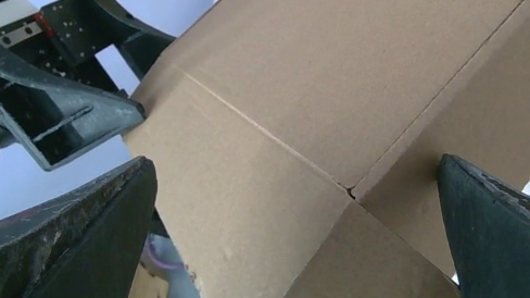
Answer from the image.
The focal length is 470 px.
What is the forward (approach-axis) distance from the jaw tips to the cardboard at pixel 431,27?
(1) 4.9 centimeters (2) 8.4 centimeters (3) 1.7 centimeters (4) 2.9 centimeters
1
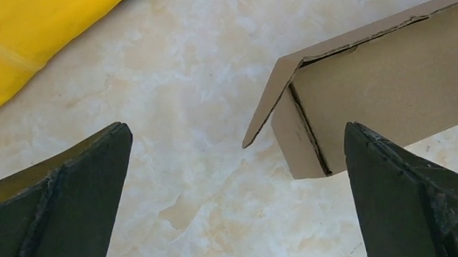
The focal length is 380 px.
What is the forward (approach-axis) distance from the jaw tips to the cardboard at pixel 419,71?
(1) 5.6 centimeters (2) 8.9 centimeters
1
